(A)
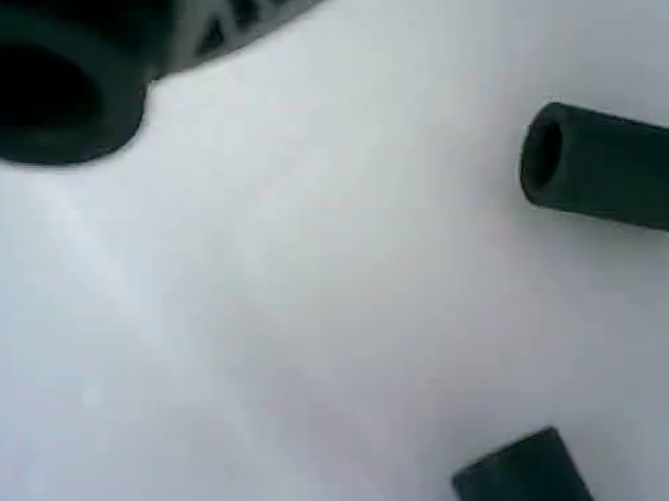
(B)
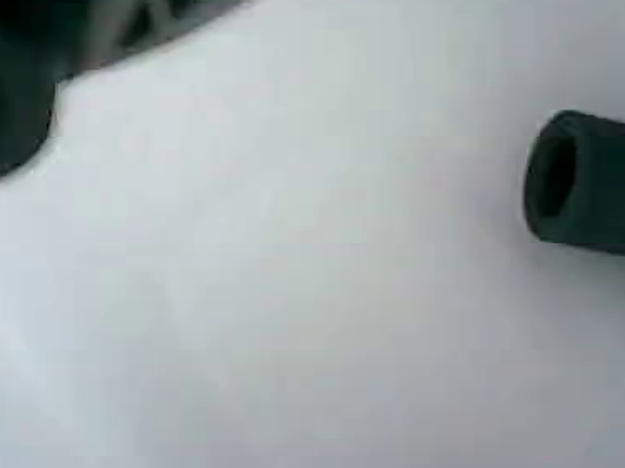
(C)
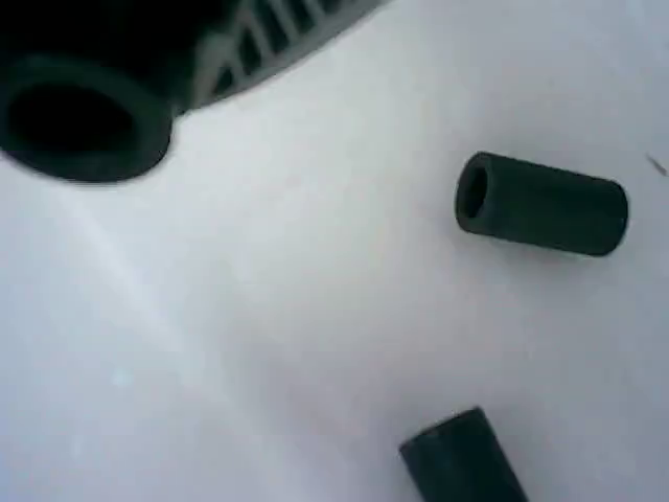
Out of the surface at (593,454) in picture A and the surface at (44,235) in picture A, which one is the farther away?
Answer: surface at (593,454) in picture A
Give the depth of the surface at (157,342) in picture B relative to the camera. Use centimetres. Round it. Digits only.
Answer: 10
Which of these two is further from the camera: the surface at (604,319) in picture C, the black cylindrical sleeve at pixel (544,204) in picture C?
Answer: surface at (604,319) in picture C
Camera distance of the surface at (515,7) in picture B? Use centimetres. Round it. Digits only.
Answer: 13
